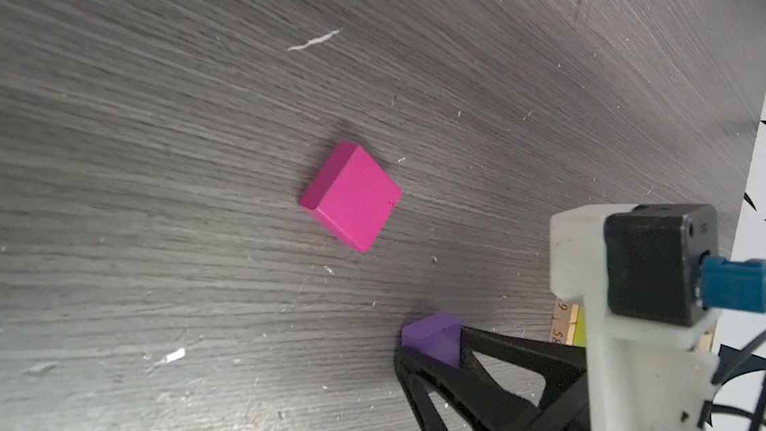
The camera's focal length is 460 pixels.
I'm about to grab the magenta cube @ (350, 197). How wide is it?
The true width of the magenta cube @ (350, 197) is 3 cm.
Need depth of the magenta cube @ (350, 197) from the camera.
The estimated depth of the magenta cube @ (350, 197) from the camera is 18 cm.
